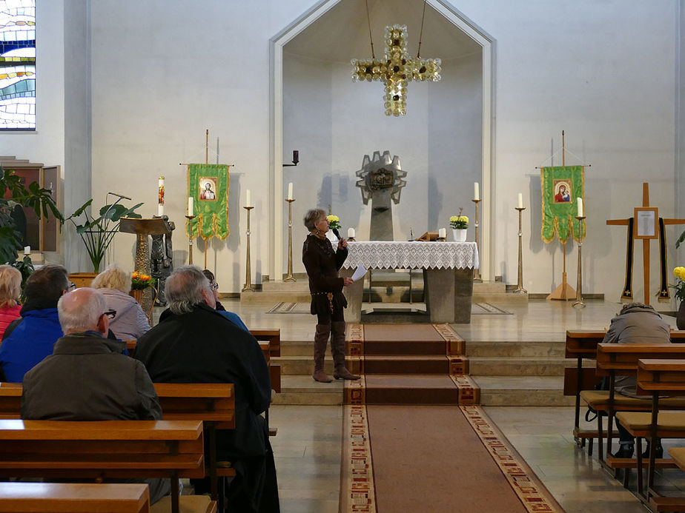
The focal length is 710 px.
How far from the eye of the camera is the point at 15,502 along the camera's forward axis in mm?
1620

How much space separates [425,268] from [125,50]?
6.57 m

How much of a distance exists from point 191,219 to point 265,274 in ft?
5.57

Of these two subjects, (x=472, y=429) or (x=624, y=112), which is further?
(x=624, y=112)

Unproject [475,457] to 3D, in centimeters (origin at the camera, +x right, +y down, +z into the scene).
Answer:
(83, 126, 443)

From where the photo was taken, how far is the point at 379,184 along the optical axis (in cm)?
1104

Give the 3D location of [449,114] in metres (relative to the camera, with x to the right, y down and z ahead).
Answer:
(1.92, -2.56, 12.70)

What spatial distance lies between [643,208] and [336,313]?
5.63 m

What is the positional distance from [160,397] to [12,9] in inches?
390

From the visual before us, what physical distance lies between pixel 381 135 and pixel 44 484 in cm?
1156

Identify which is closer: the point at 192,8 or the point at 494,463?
the point at 494,463

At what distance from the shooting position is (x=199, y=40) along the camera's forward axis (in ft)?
37.4

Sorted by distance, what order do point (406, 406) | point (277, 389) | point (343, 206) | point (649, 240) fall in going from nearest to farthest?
1. point (277, 389)
2. point (406, 406)
3. point (649, 240)
4. point (343, 206)

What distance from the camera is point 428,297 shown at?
26.9ft

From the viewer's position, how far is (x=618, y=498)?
3.72 m

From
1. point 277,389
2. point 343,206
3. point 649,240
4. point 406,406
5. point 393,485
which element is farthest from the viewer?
point 343,206

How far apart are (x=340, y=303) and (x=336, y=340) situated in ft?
1.20

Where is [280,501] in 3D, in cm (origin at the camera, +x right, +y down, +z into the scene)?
(-33, 129, 372)

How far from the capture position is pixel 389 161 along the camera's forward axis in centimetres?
1130

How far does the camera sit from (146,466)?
2338 millimetres

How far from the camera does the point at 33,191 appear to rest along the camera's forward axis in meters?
7.48

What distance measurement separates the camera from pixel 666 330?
431 centimetres

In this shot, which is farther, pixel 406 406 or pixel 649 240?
pixel 649 240
